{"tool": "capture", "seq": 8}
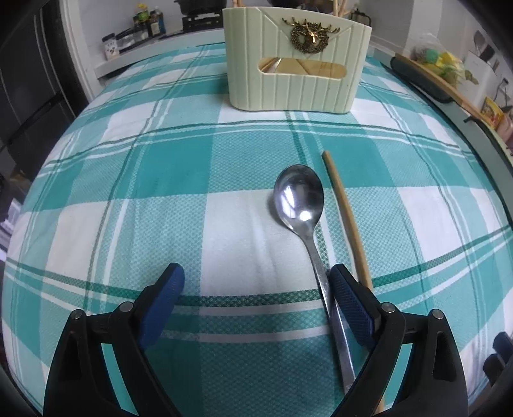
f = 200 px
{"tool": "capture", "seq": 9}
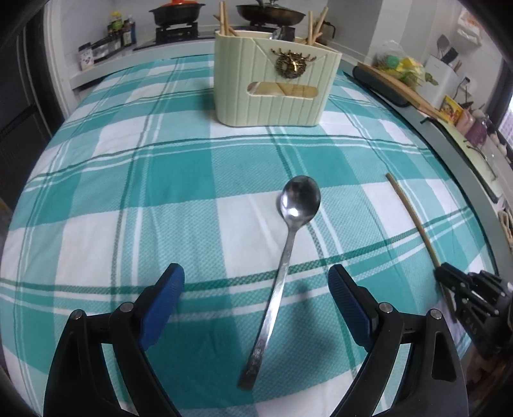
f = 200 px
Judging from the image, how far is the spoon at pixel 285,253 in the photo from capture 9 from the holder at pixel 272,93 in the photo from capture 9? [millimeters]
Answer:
roughly 194mm
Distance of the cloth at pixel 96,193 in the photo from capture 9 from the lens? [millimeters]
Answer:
roughly 168mm
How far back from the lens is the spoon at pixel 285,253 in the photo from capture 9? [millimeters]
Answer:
roughly 156mm
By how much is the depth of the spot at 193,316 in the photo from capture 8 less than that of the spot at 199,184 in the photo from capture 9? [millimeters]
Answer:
86mm
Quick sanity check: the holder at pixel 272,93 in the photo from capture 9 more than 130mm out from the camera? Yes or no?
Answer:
yes
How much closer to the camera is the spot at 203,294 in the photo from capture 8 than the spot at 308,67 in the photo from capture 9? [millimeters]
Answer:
80mm
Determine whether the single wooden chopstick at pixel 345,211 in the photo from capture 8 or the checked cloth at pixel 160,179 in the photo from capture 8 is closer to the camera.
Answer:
the single wooden chopstick
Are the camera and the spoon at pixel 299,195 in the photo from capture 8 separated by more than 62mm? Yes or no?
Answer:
yes
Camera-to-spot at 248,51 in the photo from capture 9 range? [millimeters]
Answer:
roughly 162mm
